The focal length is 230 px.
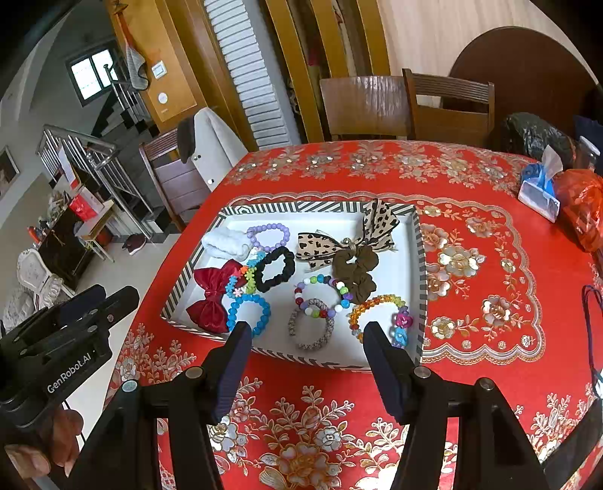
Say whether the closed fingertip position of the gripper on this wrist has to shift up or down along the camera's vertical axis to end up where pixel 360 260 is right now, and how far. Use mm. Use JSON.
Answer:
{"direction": "up", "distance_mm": 45}

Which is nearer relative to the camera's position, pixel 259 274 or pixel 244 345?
pixel 244 345

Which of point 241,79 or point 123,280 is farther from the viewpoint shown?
point 123,280

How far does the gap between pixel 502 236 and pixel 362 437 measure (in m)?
0.350

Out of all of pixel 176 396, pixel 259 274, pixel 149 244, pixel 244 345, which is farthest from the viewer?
pixel 149 244

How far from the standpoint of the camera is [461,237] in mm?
290

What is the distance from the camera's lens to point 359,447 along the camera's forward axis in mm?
172

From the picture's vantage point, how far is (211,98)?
828mm

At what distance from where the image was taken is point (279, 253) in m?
0.339

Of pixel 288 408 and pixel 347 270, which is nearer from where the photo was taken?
pixel 288 408

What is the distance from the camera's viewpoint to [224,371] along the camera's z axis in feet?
0.264

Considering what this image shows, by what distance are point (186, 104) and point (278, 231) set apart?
101.5 cm

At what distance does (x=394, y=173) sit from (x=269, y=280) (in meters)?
0.324

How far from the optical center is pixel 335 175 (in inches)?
17.70

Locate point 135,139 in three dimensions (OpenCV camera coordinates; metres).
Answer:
(-2.323, -1.777, 2.220)

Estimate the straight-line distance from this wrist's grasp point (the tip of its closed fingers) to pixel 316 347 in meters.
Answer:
0.129

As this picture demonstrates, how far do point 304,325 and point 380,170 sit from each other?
13.81 inches

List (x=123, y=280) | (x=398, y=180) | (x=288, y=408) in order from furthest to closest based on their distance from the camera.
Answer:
(x=123, y=280) > (x=398, y=180) > (x=288, y=408)

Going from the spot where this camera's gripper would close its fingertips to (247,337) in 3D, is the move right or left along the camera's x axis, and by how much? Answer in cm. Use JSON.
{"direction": "left", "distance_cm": 3.0}

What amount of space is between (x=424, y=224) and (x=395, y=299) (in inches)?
5.85

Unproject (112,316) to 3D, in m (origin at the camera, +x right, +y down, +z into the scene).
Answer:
(-0.129, 0.033, 0.115)

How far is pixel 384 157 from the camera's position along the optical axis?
45.9 cm

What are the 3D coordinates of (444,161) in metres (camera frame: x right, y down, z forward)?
(0.317, -0.238, 0.414)

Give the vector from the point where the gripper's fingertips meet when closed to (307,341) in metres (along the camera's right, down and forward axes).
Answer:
(0.003, 0.047, 0.125)

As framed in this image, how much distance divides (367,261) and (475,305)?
0.152 meters

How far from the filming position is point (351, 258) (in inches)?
11.59

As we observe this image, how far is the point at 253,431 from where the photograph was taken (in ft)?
0.667
